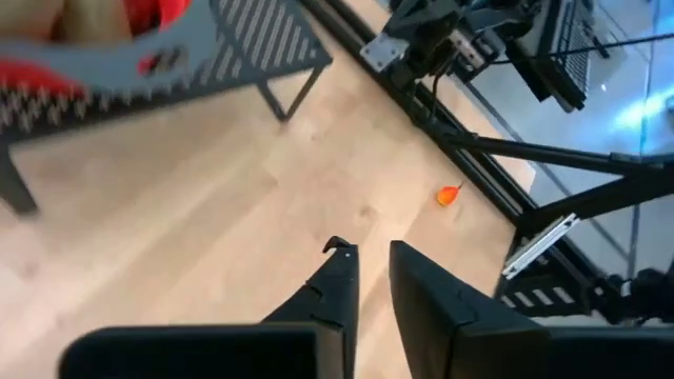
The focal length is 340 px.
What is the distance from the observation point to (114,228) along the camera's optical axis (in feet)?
1.13

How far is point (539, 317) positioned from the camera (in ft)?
2.43

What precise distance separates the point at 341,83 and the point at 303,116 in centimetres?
10.7

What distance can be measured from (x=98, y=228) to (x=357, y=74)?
0.45 meters

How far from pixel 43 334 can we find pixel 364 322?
0.32 metres

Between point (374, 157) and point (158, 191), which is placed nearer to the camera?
point (158, 191)

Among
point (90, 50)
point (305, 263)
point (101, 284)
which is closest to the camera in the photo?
point (90, 50)

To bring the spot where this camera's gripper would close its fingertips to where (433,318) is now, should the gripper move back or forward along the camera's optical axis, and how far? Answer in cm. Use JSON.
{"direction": "back", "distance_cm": 4.2}

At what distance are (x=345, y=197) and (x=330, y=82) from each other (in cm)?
20.0

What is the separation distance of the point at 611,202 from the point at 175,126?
2.066ft

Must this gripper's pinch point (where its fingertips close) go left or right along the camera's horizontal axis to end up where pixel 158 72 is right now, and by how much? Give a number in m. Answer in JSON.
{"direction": "left", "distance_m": 0.115}

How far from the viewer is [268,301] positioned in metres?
0.39

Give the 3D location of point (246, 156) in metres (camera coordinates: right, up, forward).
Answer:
(-0.120, 0.048, 0.443)

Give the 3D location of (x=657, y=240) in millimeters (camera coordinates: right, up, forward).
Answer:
(2387, -357, 2533)

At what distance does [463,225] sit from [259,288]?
363mm

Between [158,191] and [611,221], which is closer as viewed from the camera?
[158,191]

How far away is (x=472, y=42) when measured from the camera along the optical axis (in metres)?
0.37

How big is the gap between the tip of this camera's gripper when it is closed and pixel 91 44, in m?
0.23

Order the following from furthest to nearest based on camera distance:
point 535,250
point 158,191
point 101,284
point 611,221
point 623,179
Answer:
point 611,221, point 535,250, point 623,179, point 158,191, point 101,284

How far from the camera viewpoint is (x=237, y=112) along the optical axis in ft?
1.51

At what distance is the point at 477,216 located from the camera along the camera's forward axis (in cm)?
60.4

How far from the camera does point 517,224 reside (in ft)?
2.10

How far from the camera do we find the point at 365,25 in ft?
2.04

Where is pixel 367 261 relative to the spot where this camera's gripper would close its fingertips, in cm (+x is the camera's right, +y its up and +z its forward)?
(2.7, -7.5, 35.9)

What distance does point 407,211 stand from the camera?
21.02 inches

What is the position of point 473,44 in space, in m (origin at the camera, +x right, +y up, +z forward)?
(0.148, 0.164, 0.374)

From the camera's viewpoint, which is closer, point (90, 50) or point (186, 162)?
point (90, 50)
